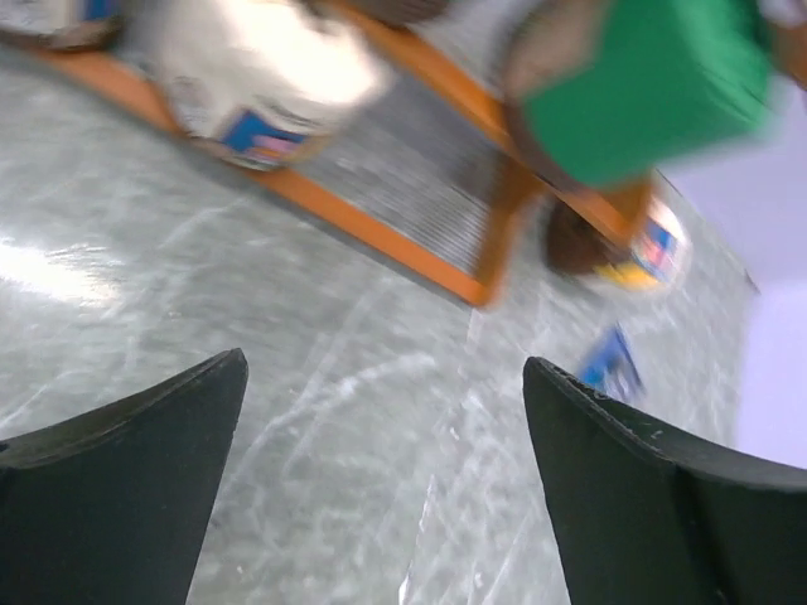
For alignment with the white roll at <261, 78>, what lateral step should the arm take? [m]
Roughly 0.064 metres left.
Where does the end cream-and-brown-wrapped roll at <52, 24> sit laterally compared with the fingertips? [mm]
174 millimetres left.
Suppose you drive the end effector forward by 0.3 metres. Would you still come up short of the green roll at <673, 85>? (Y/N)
N
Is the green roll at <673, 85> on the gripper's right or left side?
From what I can see, right.
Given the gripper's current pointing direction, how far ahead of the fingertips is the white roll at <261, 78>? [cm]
15.5 centimetres more.
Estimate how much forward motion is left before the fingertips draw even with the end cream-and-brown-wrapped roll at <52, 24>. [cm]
Roughly 18.5 centimetres.
